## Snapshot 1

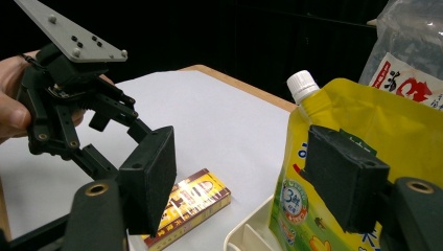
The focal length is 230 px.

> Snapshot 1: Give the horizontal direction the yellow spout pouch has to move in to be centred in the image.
left
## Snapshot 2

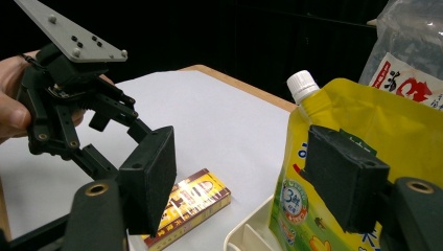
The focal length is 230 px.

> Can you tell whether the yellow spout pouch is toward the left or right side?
right
